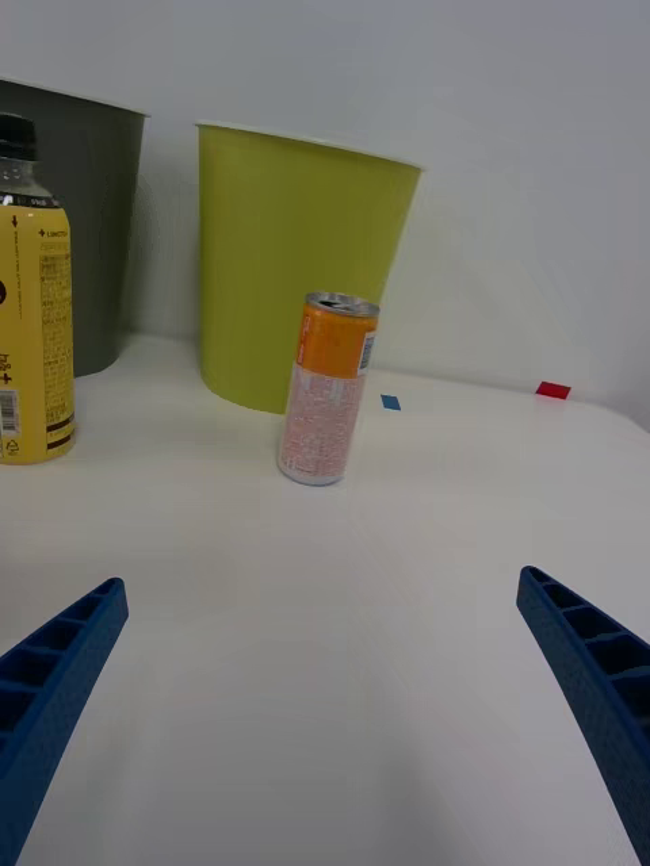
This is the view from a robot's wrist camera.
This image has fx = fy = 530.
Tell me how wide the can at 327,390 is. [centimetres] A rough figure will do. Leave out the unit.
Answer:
5
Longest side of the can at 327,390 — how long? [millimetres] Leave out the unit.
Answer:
139
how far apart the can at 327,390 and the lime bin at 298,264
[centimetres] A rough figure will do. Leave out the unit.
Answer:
13
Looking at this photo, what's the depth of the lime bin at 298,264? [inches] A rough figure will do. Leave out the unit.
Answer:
17
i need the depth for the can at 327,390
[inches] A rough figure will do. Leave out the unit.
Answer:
14
